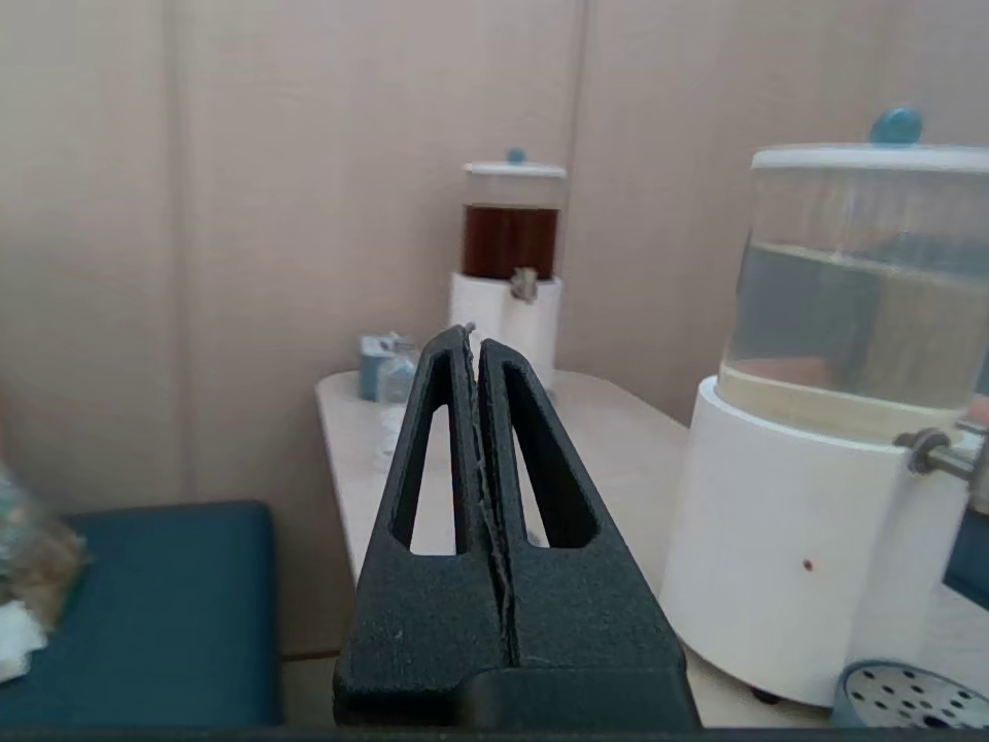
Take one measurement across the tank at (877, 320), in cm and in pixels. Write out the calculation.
Real size: about 20.5 cm
Opposite edges: (858, 439), (905, 148)
Size in pixels = sqrt((905 - 858)^2 + (439 - 148)^2) = 295 px
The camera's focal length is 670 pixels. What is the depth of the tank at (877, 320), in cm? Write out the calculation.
Depth = focal length * real size / size in pixels = 670 * 20.5 / 295 = 46.6 cm
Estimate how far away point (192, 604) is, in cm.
112.1
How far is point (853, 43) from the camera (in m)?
1.520
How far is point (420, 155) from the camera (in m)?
1.382
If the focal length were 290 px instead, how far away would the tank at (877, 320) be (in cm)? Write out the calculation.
Depth = focal length * real size / size in pixels = 290 * 20.5 / 295 = 20.2 cm
